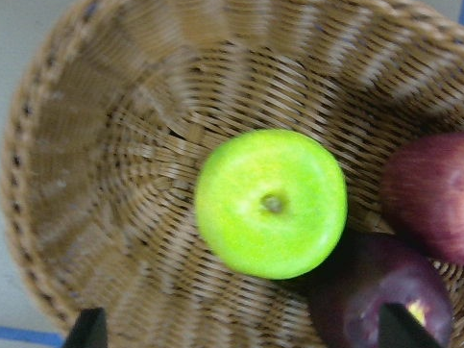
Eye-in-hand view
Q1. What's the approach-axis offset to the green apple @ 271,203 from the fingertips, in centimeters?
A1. 6.7 centimeters

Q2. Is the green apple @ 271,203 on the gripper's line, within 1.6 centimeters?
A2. no

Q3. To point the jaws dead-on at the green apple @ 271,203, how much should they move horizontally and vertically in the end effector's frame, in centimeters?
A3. 2.0 centimeters to the right / 2.8 centimeters up

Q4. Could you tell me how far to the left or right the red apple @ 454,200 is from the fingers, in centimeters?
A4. 11.1 centimeters to the right

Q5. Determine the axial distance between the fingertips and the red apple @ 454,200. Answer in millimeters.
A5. 62 millimeters

